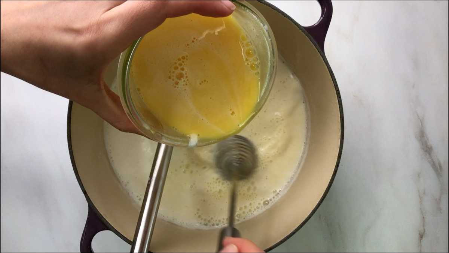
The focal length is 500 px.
Planning a pinch grasp: is the stainless steel handle at 152,199 narrower than the 1 inch finger gap? (yes/no) Yes
Compute the depth of the stainless steel handle at 152,199 in camera coordinates. [inches] 18.9 inches
Report the depth value at the metal whisk. [inches] 21.7 inches
